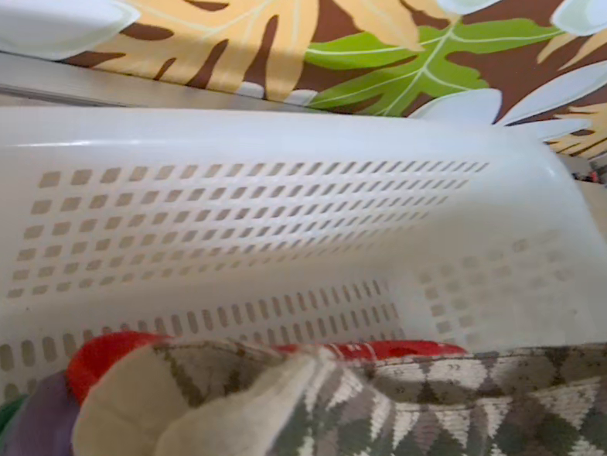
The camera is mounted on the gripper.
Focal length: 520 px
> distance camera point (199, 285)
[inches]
around 10.6 inches
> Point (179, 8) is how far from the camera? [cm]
around 28.7 centimeters
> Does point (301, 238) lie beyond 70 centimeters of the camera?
no
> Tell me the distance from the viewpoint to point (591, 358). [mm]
around 234 millimeters
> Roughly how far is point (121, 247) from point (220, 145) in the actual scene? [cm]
around 6.1 centimeters
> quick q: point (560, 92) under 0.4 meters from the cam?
no
